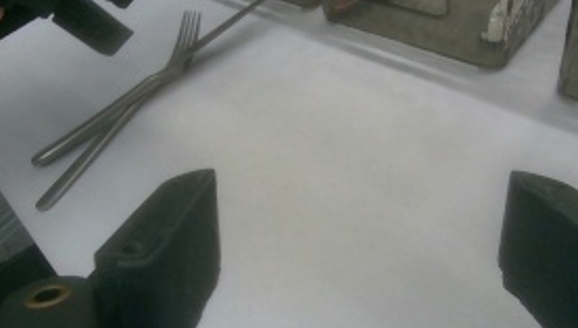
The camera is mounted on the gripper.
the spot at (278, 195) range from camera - 26.6 centimeters
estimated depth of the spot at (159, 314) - 7.0 centimeters
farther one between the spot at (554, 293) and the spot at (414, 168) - the spot at (414, 168)
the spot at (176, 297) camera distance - 7.6 centimeters
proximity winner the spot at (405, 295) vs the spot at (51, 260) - the spot at (405, 295)
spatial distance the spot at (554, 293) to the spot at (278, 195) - 19.6 centimeters
